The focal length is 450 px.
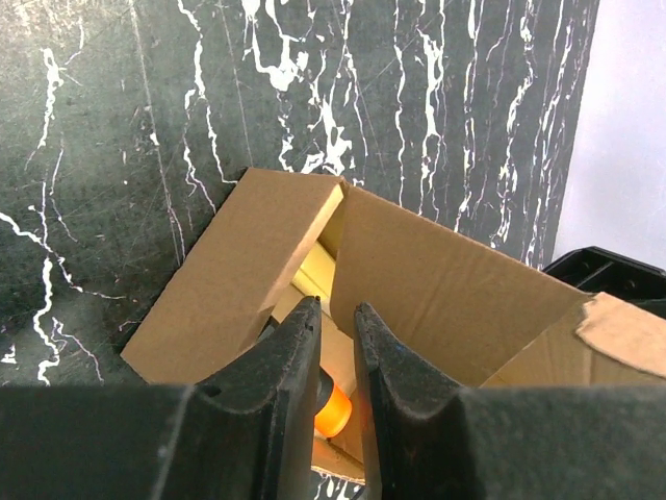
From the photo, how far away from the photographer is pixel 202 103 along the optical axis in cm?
17.0

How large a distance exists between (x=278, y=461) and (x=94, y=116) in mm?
126

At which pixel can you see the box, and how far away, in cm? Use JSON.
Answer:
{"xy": [430, 281], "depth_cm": 16.2}

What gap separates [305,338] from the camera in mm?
107

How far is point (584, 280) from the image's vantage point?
264mm

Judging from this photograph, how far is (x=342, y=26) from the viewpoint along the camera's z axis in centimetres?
21.6

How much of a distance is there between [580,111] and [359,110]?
0.505m

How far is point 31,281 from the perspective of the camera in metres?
0.140

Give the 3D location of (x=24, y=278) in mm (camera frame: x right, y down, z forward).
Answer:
(-95, 9, 139)

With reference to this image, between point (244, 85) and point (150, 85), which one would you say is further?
point (244, 85)

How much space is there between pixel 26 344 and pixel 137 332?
36 mm

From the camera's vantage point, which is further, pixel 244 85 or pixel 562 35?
pixel 562 35

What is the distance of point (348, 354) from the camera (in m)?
0.264

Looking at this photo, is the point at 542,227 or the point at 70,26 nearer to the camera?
the point at 70,26

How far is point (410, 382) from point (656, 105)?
653 millimetres

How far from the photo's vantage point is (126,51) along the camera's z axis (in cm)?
14.5

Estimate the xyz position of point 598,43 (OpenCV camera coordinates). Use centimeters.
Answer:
(34.3, -26.6, 56.8)

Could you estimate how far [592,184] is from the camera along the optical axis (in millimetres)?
630
